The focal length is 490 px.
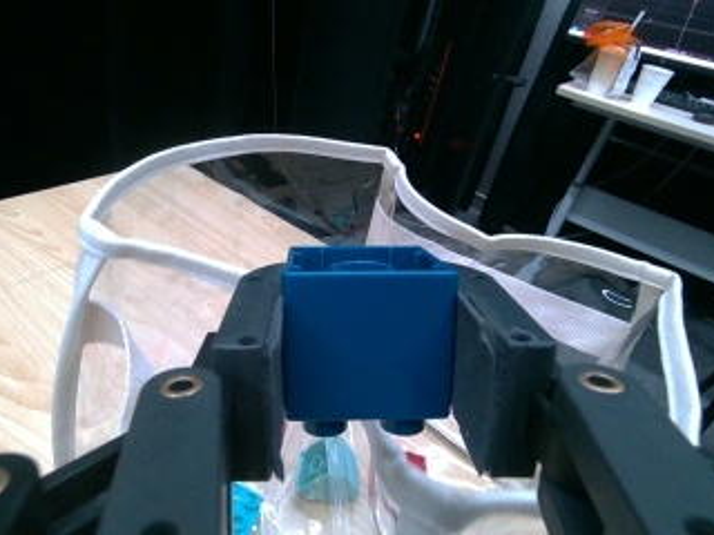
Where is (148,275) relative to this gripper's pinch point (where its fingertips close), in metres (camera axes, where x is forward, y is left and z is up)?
(0.081, 0.087, 0.003)

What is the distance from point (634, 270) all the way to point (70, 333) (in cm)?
26.8

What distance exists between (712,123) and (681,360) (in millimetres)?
1432

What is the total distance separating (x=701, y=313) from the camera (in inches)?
75.66

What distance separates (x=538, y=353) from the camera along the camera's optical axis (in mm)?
72

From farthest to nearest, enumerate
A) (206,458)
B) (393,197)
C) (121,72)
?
1. (121,72)
2. (393,197)
3. (206,458)

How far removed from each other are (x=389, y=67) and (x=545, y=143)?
71.6 cm

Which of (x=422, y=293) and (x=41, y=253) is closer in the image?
(x=422, y=293)

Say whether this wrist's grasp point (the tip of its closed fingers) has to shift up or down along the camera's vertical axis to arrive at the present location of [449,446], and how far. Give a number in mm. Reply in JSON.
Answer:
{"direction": "down", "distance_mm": 134}

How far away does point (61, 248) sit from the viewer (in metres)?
0.47

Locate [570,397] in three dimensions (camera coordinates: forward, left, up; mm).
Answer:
(67, -28, -18)

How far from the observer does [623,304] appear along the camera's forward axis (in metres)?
0.27

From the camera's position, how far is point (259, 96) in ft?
5.16

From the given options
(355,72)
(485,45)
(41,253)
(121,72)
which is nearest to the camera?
(41,253)

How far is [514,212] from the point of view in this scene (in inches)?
79.21

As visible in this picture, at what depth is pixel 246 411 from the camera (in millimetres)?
71

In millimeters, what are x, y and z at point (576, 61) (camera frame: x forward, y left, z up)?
(1678, -735, 695)

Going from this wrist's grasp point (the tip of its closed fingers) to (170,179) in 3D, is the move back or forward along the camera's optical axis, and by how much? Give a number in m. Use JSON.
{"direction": "forward", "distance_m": 0.134}

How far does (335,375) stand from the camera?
8.9 centimetres

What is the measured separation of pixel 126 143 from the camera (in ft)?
4.76

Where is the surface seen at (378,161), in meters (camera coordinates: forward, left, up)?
(0.295, -0.012, 0.064)

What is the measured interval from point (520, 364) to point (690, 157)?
1.90 metres

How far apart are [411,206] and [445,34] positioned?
1.85m

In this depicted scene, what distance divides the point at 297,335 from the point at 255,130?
1656 millimetres

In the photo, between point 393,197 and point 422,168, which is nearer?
point 393,197

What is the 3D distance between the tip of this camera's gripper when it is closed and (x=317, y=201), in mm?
207

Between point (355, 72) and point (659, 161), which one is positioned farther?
point (659, 161)
